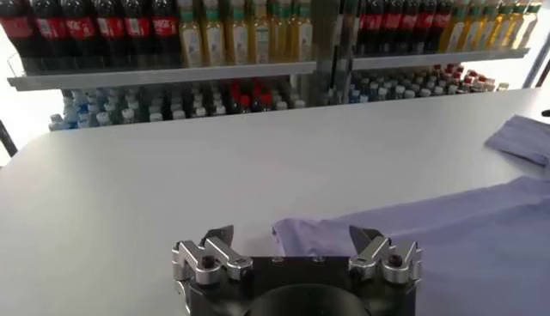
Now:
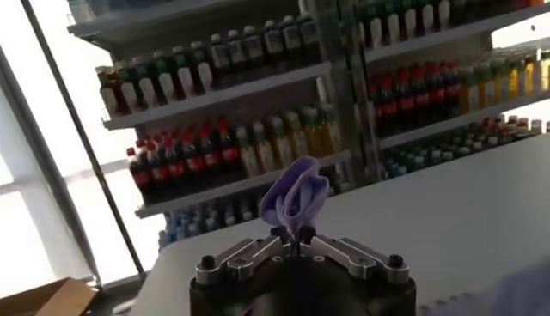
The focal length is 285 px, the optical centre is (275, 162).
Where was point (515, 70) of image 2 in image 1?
[500, 17]
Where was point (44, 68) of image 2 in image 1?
out of view
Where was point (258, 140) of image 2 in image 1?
[207, 18]
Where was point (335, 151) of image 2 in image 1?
[300, 59]
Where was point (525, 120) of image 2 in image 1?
[483, 76]
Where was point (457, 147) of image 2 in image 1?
[419, 87]
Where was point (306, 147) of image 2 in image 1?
[267, 44]
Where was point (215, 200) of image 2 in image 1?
[138, 88]
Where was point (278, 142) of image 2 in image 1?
[234, 28]
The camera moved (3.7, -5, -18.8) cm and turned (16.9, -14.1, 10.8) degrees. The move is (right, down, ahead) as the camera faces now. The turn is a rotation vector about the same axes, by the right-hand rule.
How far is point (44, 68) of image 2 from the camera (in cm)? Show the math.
In image 1: out of view, so can't triangulate
Depth ~ 153.0 cm
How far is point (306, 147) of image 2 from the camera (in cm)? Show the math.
In image 1: (267, 44)
Lens distortion: small
With the camera's turn undone = (267, 44) rotated by (-16.9, 14.1, -10.8) degrees = (323, 130)
Disparity in x = 323 - 306 = 17 px
Pixels from centre = 323 - 275 = 48 px
Depth = (focal length * move right - pixels from centre * move ahead) / disparity = (285 * 3.7 - 48 * (-18.8)) / 17 = (1054.5 - (-902.4)) / 17 = 1956.9 / 17 = 115.1 cm
